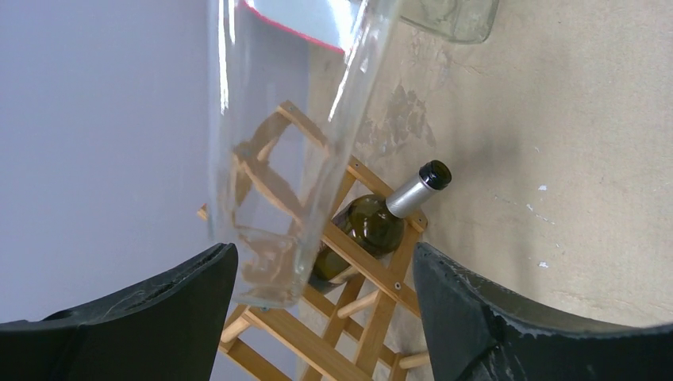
Range to pixel [505, 101]? (in millimeters)
around 351 millimetres
Find the distance between pixel [113, 268] and the camera. (in millimeters)
around 538 millimetres
Work out which of pixel [192, 50] and pixel [626, 121] is closer to the camera.
pixel [626, 121]
Which is closer: pixel [641, 100], pixel [126, 329]?
pixel [126, 329]
Pixel [641, 100] to pixel [192, 50], how far? (in millimeters)
around 612 millimetres
How far is pixel [126, 329] located from pixel [95, 349]? (in millimeters)
around 9 millimetres
How far back from the lens is pixel [95, 349]? (in millimeters)
around 61 millimetres
